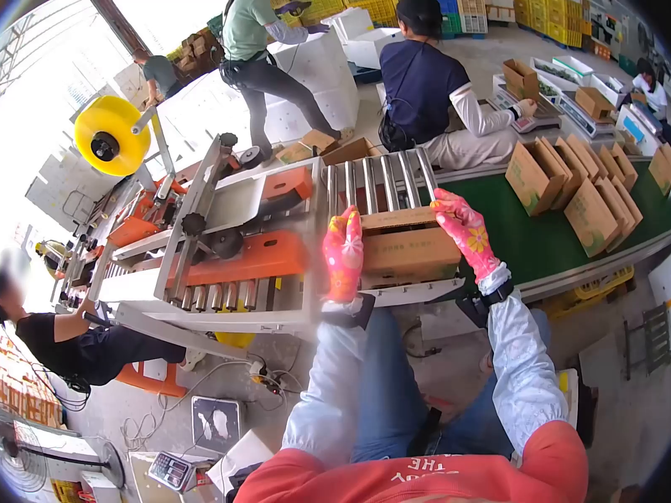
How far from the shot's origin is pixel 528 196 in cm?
62.9

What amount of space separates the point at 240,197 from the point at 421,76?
76.4 cm

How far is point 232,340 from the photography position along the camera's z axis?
973mm

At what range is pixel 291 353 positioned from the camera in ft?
3.584

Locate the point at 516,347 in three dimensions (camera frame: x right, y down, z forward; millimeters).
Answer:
(296, 154, 320)

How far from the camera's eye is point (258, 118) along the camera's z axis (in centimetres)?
144.8

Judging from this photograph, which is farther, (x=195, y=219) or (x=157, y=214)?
(x=157, y=214)

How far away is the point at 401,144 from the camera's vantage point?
101.7cm

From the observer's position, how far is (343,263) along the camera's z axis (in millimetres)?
393

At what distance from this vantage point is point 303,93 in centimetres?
128.1

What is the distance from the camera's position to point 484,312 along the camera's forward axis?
0.376m

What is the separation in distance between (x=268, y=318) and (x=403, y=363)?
0.337 metres

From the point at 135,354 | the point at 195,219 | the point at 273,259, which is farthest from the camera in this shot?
the point at 135,354

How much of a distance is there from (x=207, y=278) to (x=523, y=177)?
1.000 m

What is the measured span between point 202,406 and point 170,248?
945 mm

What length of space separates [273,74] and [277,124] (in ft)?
1.902

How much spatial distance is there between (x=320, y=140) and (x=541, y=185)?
3.290 feet

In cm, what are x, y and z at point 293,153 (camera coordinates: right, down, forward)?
(-21.3, -50.9, 125.2)

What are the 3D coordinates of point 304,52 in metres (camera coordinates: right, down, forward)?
(-0.167, -1.174, 1.172)

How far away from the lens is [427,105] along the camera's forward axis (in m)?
0.834

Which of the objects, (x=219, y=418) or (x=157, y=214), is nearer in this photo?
(x=157, y=214)

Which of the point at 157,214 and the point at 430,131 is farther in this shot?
the point at 430,131

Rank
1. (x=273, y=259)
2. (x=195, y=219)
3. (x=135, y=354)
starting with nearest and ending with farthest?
1. (x=195, y=219)
2. (x=273, y=259)
3. (x=135, y=354)
